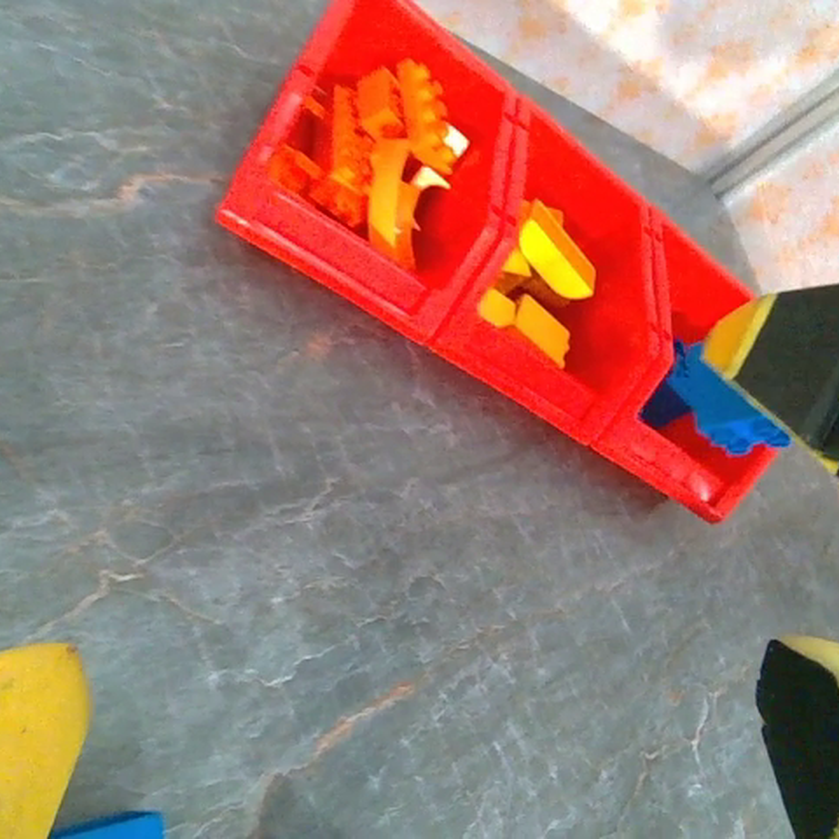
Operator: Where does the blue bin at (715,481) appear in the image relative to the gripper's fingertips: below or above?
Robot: above
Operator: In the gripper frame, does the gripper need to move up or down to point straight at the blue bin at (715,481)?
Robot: down
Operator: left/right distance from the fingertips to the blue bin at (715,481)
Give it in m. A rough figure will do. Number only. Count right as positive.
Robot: +0.19
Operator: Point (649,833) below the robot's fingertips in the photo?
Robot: yes
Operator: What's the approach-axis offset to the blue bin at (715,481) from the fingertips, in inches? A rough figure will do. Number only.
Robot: 12
